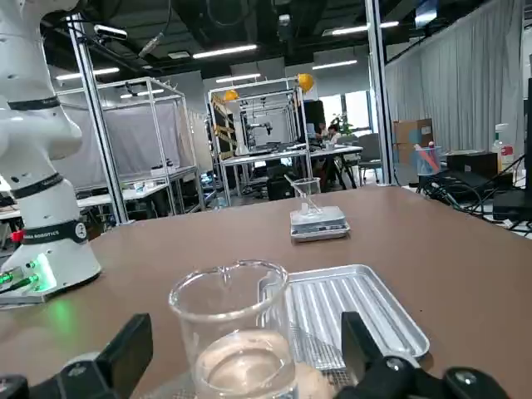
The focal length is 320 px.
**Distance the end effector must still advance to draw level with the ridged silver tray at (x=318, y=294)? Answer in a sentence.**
Along the gripper's pointing direction, the ridged silver tray at (x=318, y=294) lies ahead of the fingertips by 34.6 cm.

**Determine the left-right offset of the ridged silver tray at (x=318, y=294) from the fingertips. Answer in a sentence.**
To line the gripper up with the ridged silver tray at (x=318, y=294), it needs to move 9.0 cm right.

